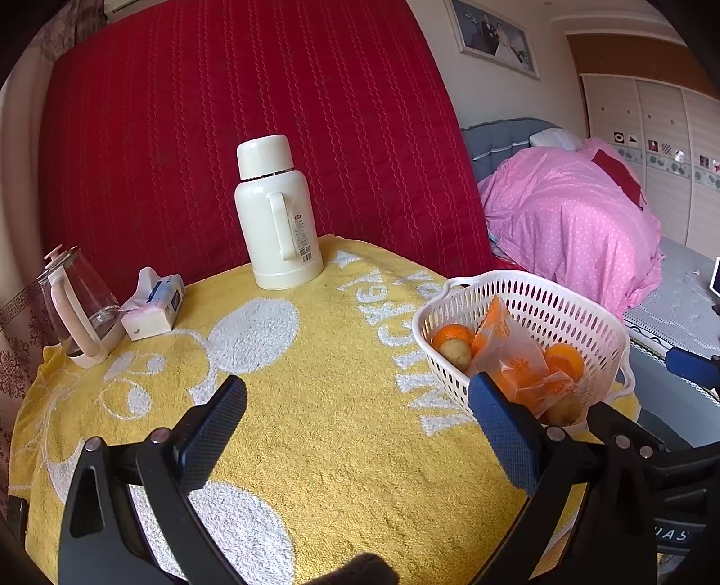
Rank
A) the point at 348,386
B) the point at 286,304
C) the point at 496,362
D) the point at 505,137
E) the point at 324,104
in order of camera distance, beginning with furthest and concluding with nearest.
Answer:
1. the point at 505,137
2. the point at 324,104
3. the point at 286,304
4. the point at 348,386
5. the point at 496,362

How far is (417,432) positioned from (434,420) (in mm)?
16

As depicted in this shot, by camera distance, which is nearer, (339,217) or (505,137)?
(339,217)

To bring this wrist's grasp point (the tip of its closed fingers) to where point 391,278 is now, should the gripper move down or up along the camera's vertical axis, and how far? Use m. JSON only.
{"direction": "up", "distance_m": 0.062}

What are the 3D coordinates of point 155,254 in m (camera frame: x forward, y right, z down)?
(0.677, -0.619, -0.129)

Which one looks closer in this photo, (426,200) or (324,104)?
(324,104)

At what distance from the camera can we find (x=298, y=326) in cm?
33.8

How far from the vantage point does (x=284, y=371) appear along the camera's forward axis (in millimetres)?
274

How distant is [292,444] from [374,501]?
0.269 feet

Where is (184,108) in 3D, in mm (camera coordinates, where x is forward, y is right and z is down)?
(609, -560, -612)

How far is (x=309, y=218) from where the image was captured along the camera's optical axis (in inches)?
16.69

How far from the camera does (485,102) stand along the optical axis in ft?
4.31

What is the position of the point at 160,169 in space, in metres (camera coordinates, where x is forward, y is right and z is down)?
(0.631, -0.608, -0.395)

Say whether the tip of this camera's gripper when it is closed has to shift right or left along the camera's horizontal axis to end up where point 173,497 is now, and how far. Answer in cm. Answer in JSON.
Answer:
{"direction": "left", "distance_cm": 4.3}

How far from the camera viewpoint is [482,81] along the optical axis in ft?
4.21

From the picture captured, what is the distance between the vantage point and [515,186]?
1118 millimetres

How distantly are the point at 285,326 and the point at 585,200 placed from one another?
1078mm

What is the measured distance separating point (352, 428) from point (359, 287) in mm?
233

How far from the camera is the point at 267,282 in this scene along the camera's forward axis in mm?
438

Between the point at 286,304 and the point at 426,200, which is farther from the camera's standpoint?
the point at 426,200

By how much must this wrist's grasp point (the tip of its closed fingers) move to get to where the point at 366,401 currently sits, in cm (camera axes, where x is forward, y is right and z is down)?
(10.1, 0.9, 5.7)

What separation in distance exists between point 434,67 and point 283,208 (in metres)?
1.15

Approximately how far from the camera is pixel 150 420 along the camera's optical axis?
0.22 meters

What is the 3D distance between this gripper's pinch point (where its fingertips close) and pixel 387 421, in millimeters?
106

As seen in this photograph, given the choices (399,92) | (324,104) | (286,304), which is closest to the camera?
(286,304)

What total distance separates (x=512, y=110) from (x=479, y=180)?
2.902ft

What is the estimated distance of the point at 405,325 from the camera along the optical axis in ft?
1.02
